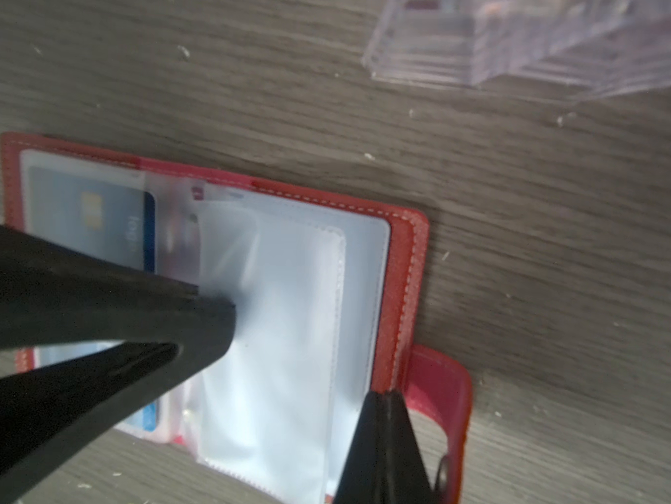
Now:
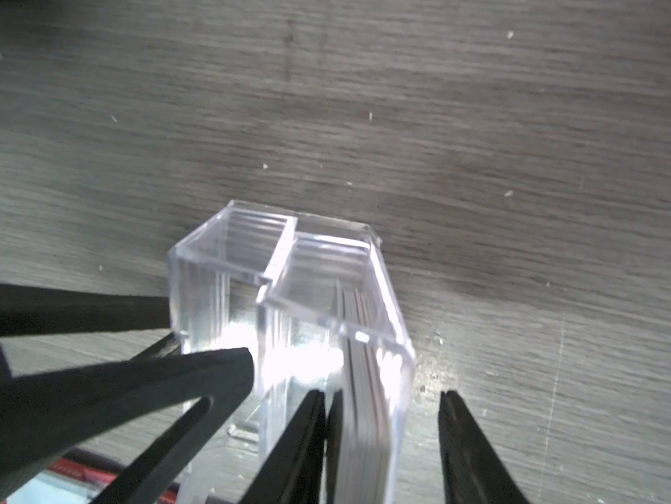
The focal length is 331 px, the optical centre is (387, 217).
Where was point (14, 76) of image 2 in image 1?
out of view
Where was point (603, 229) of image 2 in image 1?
out of view
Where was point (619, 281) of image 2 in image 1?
out of view
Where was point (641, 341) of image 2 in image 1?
out of view
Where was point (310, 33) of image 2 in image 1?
out of view
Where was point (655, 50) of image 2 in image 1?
out of view
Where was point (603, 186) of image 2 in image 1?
out of view
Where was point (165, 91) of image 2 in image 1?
out of view
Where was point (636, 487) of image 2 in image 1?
out of view
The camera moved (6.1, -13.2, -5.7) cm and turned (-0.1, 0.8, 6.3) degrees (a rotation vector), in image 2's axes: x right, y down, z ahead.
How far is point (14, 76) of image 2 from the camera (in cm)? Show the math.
In image 1: out of view, so can't triangulate
Estimated depth ≈ 13.7 cm
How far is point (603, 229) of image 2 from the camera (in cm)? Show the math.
In image 1: out of view, so can't triangulate
Estimated depth ≈ 10.9 cm
